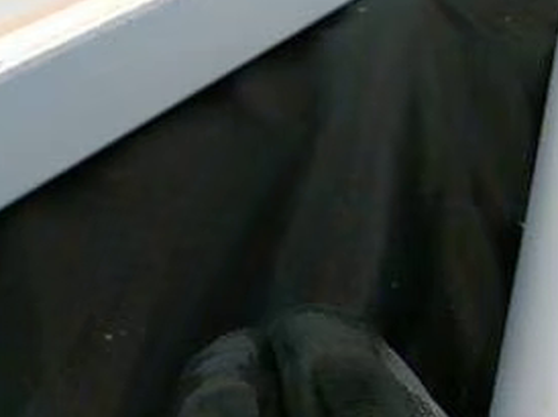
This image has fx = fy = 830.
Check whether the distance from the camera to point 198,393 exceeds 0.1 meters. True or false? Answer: False
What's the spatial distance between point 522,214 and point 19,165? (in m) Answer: 0.106
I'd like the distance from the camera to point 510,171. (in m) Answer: 0.193
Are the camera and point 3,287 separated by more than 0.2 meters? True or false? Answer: False
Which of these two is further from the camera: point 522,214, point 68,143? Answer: point 522,214
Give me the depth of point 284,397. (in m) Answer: 0.072
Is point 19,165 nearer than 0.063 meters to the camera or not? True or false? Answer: False
